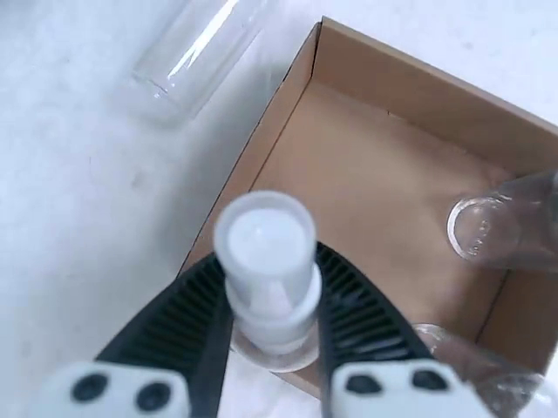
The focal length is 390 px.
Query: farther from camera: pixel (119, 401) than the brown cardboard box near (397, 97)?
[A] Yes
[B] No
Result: B
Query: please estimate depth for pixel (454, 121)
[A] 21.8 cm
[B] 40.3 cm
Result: A
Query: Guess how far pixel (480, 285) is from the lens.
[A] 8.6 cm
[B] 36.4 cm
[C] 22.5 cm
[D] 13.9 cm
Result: C
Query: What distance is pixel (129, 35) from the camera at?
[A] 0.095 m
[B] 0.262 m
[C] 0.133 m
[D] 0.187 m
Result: B
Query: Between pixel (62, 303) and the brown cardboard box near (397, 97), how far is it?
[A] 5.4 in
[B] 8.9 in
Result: B
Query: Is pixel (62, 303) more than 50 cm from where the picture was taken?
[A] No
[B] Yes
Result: A
